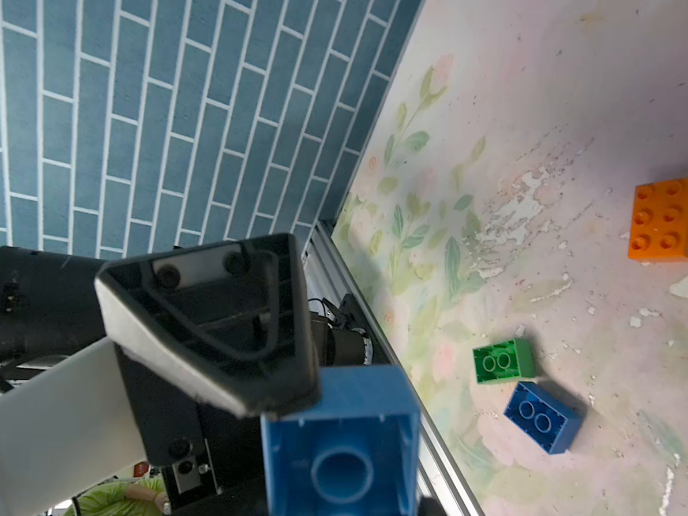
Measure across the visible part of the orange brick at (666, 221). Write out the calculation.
Real size ≈ 5.1 cm
Opposite edges: (663, 262), (670, 179)
Size in pixels = √((670 - 663)² + (262 - 179)²) = 83 px
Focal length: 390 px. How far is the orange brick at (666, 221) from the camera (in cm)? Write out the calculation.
Distance from the camera = focal length × real size / size in pixels = 390 × 5.1 / 83 = 24.0 cm
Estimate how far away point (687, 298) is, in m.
0.256
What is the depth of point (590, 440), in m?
0.298
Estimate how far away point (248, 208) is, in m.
0.705
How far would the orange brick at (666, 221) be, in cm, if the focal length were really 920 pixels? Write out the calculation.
Distance from the camera = focal length × real size / size in pixels = 920 × 5.1 / 83 = 56.5 cm
